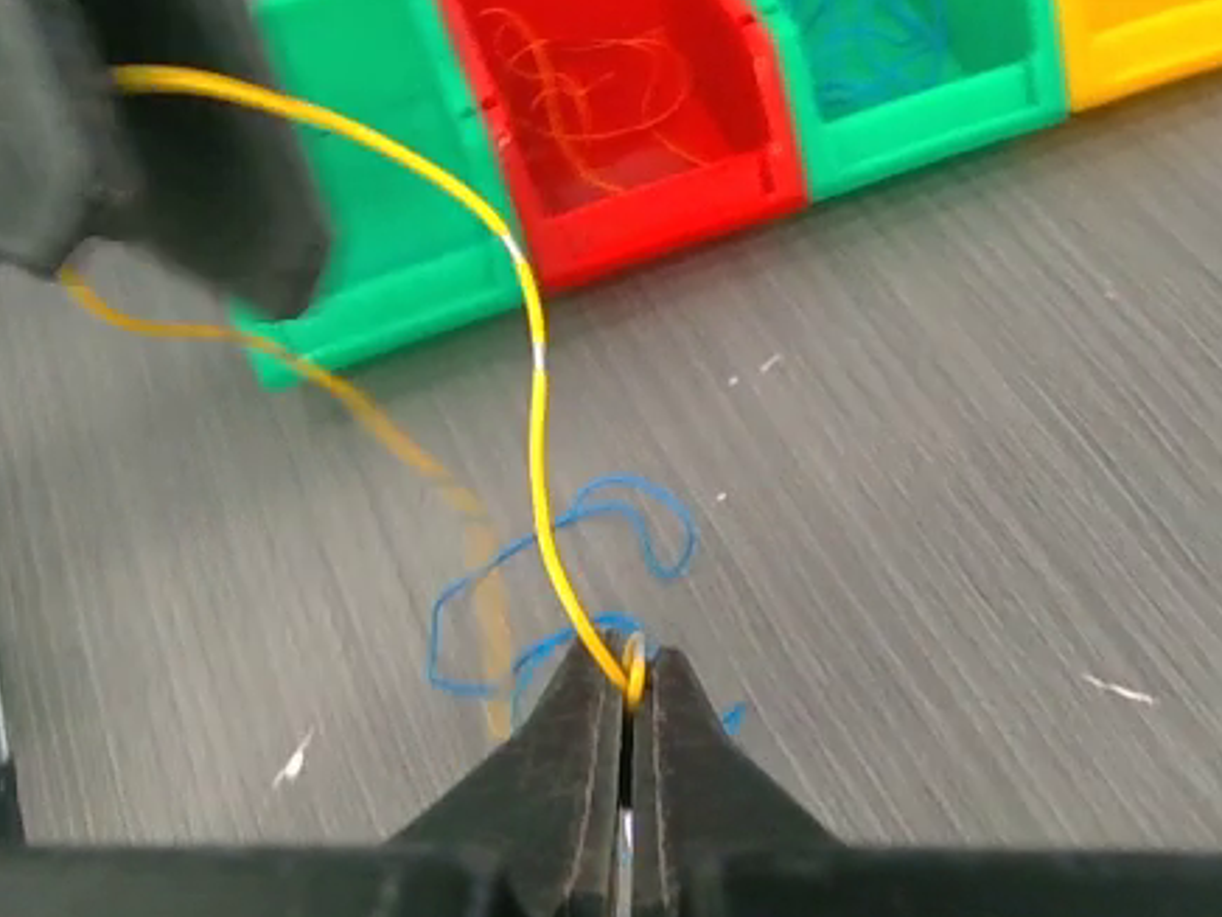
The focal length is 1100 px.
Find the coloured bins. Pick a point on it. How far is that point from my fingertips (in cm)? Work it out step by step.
Where the fingertips would meet: pixel (628, 664), depth ≈ 14.9 cm
Coloured bins: pixel (646, 208), depth ≈ 45.4 cm
Forward = object depth - fingertip depth = 45.4 - 14.9 = 30.5 cm
Right of the fingertips ≈ 0.2 cm
Down from the fingertips ≈ -15.1 cm
Straight-line distance = √(forward² + right² + down²) = √(30.5² + 0.2² + (-15.1)²) = 34.0 cm
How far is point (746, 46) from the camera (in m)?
0.442
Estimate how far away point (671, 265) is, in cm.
49.0
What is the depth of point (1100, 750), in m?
0.366
